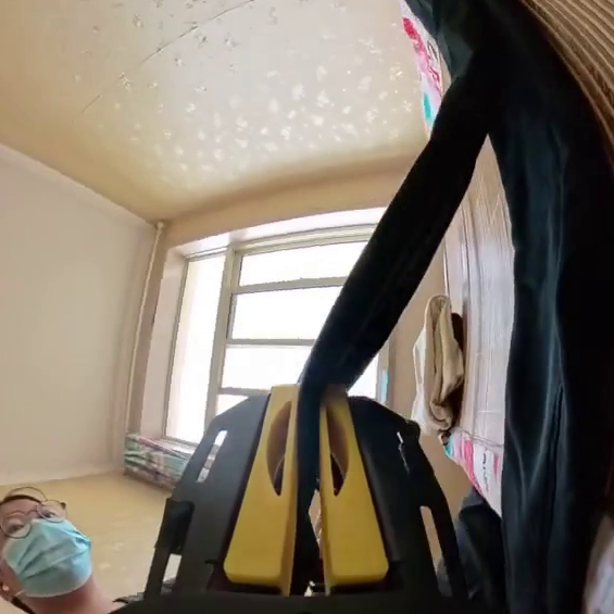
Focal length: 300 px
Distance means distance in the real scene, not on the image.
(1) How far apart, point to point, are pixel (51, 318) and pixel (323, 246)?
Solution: Roughly 2.36 meters.
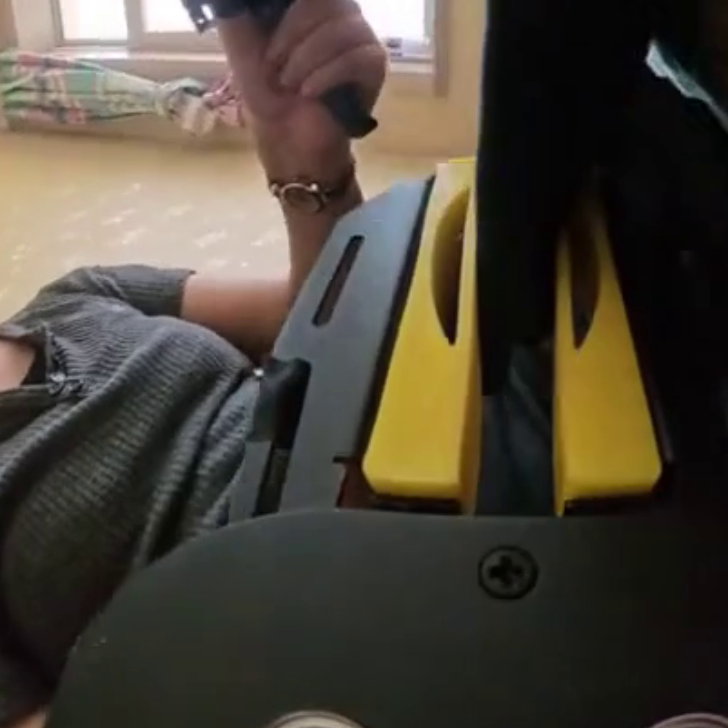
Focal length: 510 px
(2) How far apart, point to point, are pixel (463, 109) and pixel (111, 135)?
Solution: Roughly 1.66 meters.
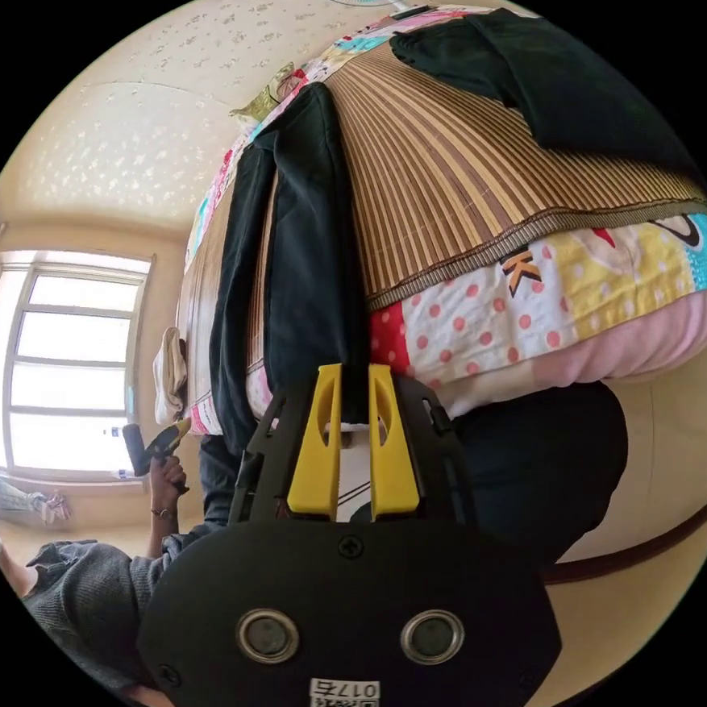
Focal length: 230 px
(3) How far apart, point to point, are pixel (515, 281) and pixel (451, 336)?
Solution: Roughly 0.06 meters.
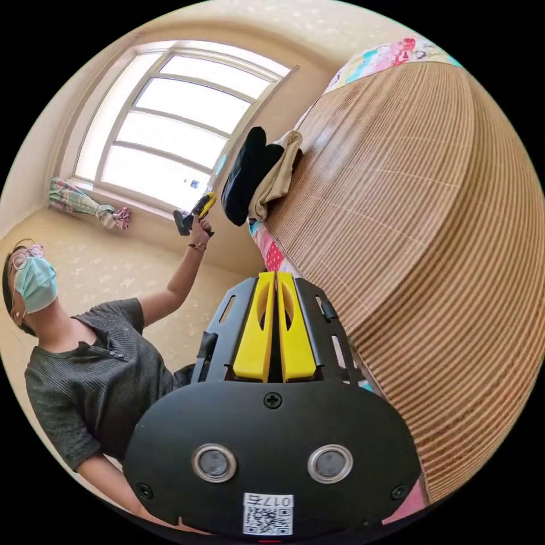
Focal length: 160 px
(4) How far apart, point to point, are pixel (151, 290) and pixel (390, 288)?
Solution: Roughly 1.41 meters.
